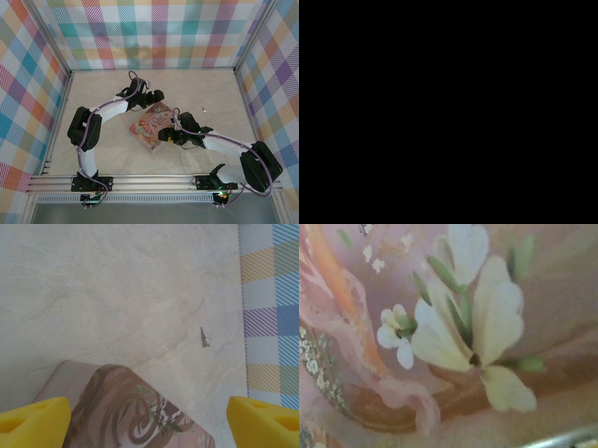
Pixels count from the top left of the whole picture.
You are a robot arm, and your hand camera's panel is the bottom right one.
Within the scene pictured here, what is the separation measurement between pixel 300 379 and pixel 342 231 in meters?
0.050

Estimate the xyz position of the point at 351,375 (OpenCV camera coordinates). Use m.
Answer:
(-0.024, 0.010, 0.092)

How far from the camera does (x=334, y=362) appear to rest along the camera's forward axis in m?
0.096

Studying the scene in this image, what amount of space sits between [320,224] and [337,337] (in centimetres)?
2.9

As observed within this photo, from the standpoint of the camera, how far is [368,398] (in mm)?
90

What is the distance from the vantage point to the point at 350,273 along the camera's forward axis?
84 mm

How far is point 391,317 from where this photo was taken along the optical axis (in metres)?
0.080

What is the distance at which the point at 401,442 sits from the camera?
8.7 cm

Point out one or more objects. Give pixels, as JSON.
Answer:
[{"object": "box", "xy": [464, 256]}]

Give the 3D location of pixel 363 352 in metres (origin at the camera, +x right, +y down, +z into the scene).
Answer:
(-0.020, 0.004, 0.088)

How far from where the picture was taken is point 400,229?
0.072m

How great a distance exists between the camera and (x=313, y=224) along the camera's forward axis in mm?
88

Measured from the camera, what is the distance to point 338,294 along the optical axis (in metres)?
0.089

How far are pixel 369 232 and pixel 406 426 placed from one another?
0.044 m
